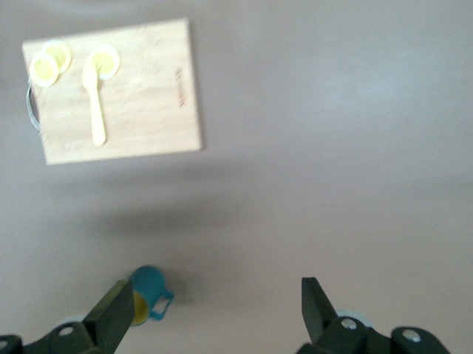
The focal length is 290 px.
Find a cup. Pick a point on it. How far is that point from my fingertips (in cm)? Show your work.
Where the fingertips would meet: pixel (219, 282), depth: about 16.4 cm
Cup: pixel (150, 290), depth: about 55.3 cm
Ahead = object depth - fingertip depth = 55.3 - 16.4 = 38.9 cm
Right of the fingertips: about -16.0 cm
Down from the fingertips: about 16.0 cm
Total distance = sqrt(ahead^2 + right^2 + down^2) = sqrt(38.9^2 + (-16.0)^2 + 16.0^2) = 45.0 cm
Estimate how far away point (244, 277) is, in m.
0.610
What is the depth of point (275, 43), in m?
0.520
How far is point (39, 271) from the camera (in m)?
0.653
